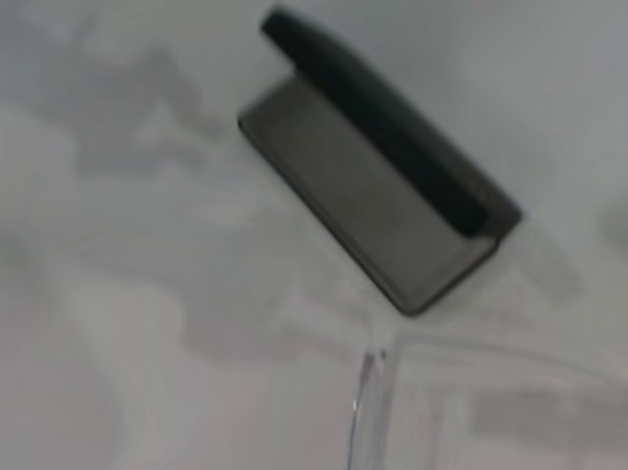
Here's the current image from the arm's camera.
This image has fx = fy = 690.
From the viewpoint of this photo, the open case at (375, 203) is 40.1 centimeters away.
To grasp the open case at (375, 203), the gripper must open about 8.7 centimeters.
